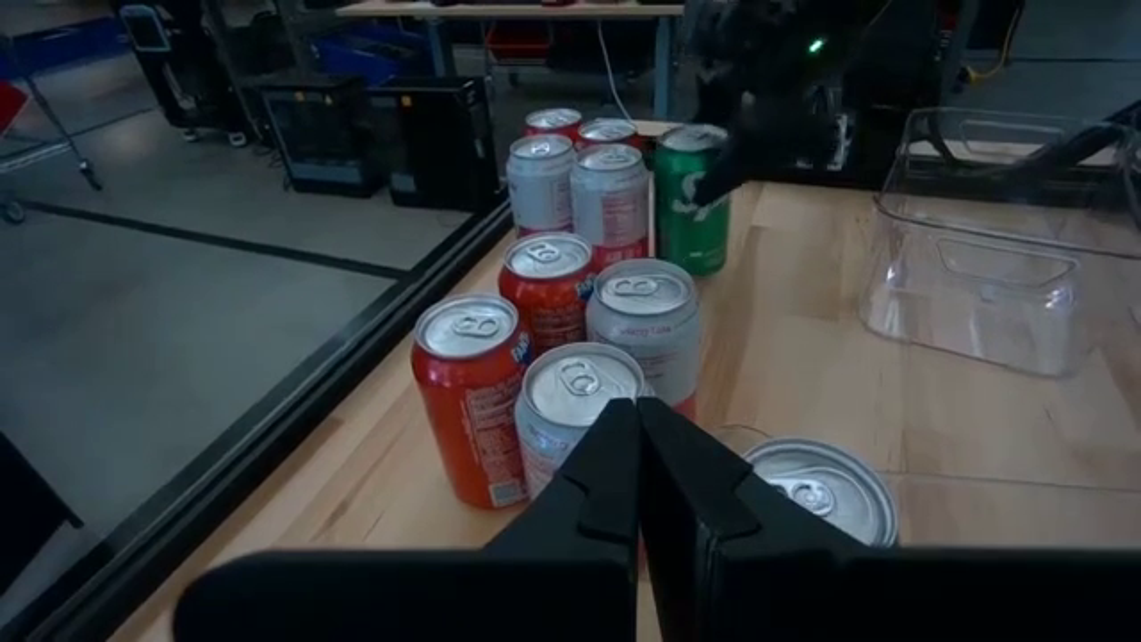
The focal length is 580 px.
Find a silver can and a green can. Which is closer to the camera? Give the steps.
Silver can: at (583, 375), depth ≈ 26.5 cm
Green can: at (690, 229), depth ≈ 50.2 cm
Compare the depths: 26.5 < 50.2
Closer: silver can
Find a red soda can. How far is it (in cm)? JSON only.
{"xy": [548, 122], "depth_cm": 55.1}
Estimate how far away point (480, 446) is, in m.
0.311
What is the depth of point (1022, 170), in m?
0.609
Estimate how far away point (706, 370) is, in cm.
43.9
